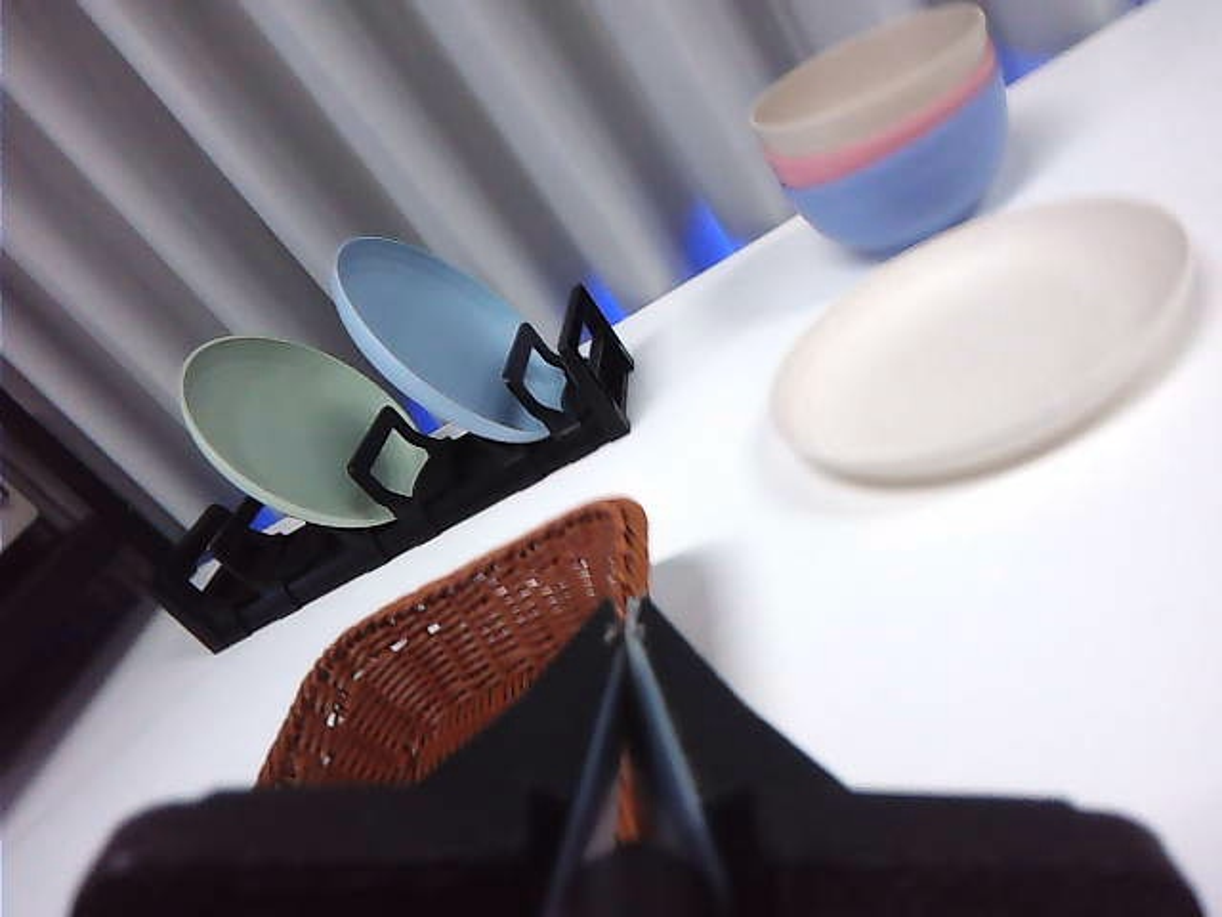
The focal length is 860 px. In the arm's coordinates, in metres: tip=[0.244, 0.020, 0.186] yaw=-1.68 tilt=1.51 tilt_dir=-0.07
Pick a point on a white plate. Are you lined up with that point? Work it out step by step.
White plate: pixel (984, 335)
Where the gripper would land if lowered straight down: below the picture
Gap right in the picture ≈ 0.129 m
Gap up in the picture ≈ 0.324 m
Picture right, in the arm's axes = (cos(yaw), sin(yaw)) = (cos(-1.68), sin(-1.68)) = (-0.109, -0.994)
Picture up, in the arm's axes = (-sin(yaw), cos(yaw)) = (0.994, -0.109)
Move = gap right · picture right + gap up · picture up = 0.129 · (-0.109, -0.994) + 0.324 · (0.994, -0.109) = (0.308, -0.164) m
Target = tip + move = (0.244, 0.020) + (0.308, -0.164) = (0.552, -0.144) m
Distance to move = √(0.308² + (-0.164)²) = 0.349 m
Lined up (within 0.02 m)? 0.349 ≥ 0.02, so no
